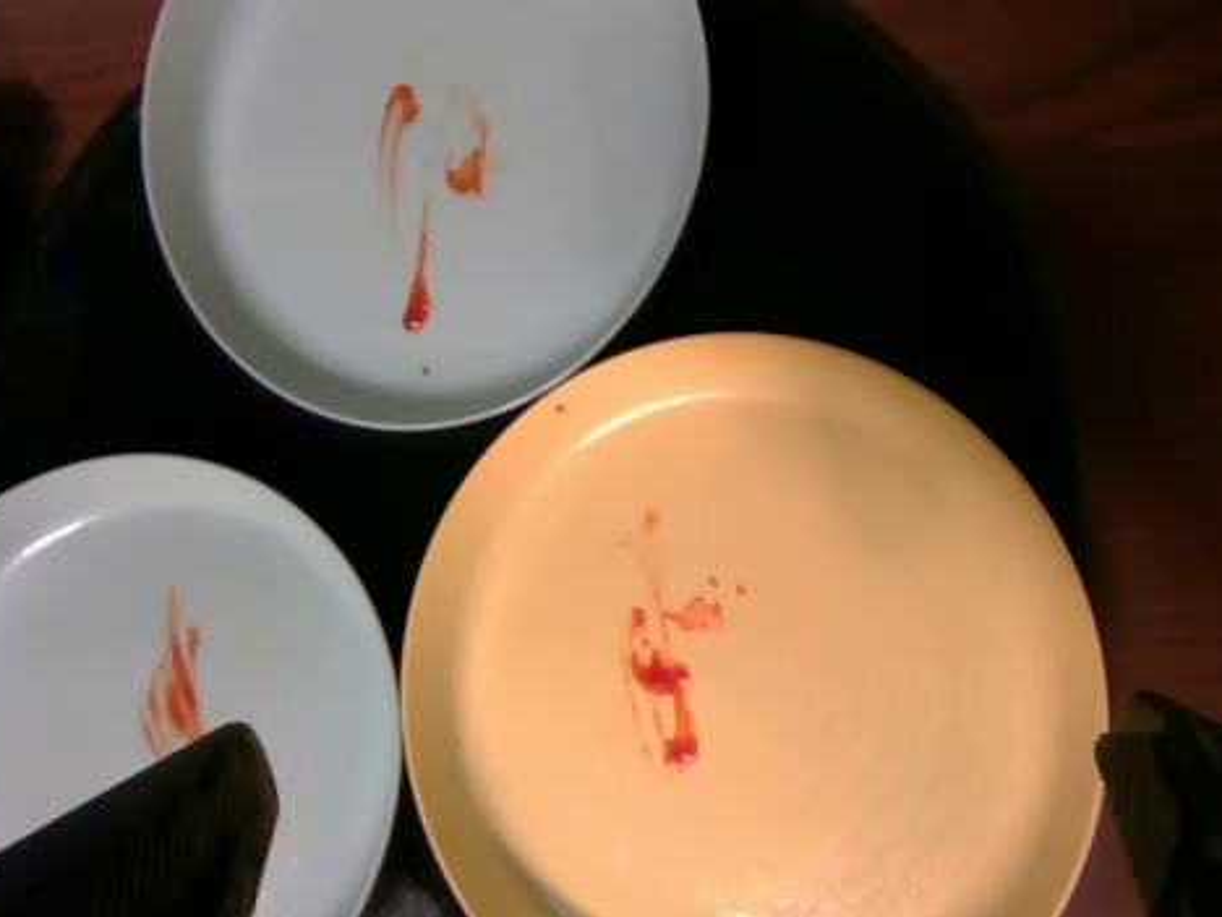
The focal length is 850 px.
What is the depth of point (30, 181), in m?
0.323
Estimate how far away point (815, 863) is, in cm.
22.3
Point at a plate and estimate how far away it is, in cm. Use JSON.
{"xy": [758, 704], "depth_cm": 23.3}
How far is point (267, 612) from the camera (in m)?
0.267
